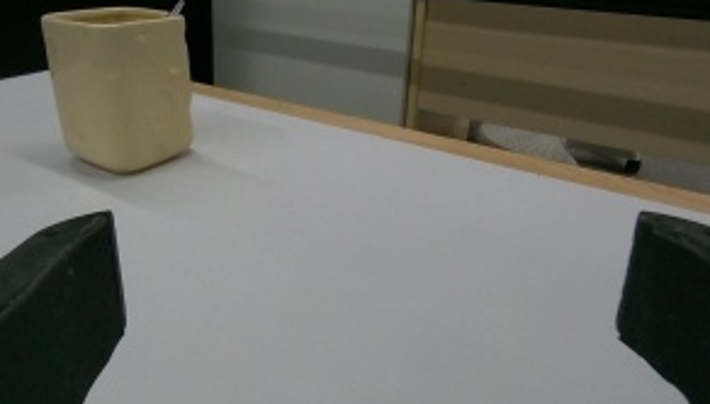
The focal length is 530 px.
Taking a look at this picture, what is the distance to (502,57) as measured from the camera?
144.5 cm

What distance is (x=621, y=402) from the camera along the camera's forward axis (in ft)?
0.726

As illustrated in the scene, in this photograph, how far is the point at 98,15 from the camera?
39.9 centimetres

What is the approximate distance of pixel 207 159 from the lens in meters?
0.422

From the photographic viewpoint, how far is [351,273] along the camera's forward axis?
0.955 feet

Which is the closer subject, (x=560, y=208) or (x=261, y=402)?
(x=261, y=402)

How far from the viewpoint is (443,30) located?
1.494 meters

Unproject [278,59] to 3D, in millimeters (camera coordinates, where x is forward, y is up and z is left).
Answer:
(1740, 474, 257)

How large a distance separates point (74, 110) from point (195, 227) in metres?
0.143

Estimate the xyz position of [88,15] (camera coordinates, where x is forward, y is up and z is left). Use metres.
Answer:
(0.393, 0.144, 0.206)

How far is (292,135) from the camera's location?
489 millimetres

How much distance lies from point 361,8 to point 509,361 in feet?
4.772

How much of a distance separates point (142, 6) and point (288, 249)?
4.229ft

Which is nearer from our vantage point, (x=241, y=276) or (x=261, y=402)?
(x=261, y=402)

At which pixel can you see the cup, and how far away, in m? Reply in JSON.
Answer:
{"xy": [122, 88], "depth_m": 0.353}

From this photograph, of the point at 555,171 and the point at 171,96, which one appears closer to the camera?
the point at 171,96

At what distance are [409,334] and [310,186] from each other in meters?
0.169

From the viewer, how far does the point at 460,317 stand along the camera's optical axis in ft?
0.863
